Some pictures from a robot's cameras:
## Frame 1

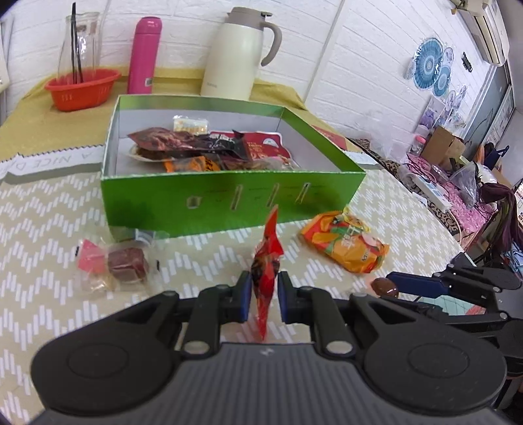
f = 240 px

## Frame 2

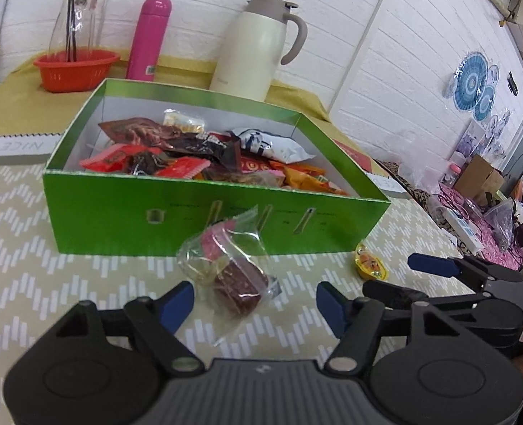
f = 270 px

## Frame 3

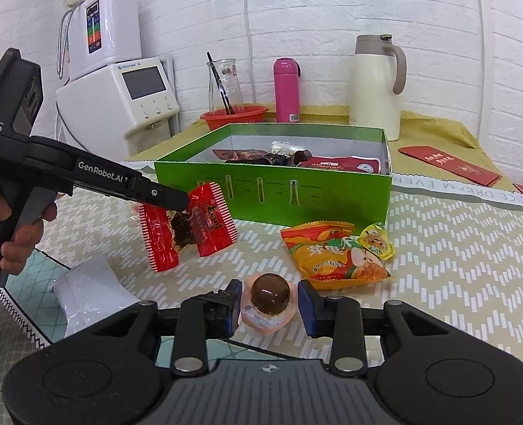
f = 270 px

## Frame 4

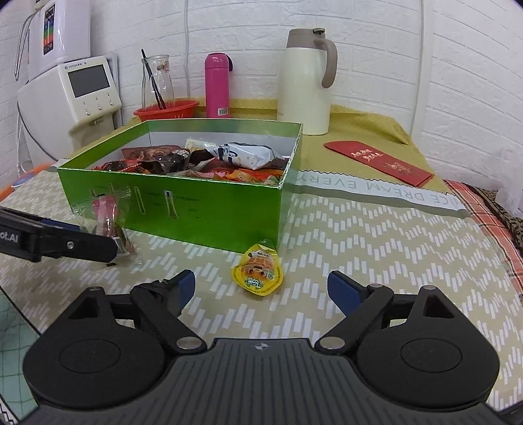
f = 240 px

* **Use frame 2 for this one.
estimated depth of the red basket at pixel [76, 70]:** 0.322 metres
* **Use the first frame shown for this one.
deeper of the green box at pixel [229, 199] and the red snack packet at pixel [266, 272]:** The green box
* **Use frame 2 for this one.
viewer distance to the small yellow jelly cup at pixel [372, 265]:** 0.236 metres
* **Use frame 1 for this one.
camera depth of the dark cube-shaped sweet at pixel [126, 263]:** 0.144 metres
